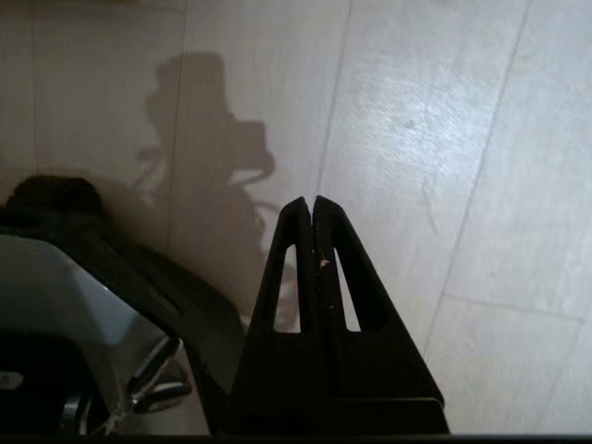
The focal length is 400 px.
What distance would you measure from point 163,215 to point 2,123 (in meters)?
0.27

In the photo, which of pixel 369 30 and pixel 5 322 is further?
pixel 369 30

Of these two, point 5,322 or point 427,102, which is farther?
point 427,102

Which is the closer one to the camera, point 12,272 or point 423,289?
point 12,272

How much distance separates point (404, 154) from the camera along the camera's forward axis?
533 millimetres

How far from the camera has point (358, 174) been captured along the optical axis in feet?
1.79

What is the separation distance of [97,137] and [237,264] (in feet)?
0.89

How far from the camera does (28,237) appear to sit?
32.5 cm

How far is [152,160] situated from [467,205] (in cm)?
44.0

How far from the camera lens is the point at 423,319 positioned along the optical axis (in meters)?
0.60

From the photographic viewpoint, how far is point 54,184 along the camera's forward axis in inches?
19.65

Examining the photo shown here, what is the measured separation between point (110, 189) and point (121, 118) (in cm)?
10.5

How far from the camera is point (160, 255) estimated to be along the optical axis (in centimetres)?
59.7

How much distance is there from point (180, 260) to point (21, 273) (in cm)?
27.1

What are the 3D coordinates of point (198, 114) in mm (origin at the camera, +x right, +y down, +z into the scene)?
(-132, -145, 532)

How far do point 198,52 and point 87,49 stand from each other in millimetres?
151

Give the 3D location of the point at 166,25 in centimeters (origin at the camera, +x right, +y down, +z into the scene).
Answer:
(-16.6, -25.1, 50.0)

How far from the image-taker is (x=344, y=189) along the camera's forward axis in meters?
0.55

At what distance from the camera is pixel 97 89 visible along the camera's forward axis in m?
0.53

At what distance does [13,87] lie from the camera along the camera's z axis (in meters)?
0.54

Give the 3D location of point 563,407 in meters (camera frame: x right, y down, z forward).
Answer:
(0.417, 0.291, 0.634)
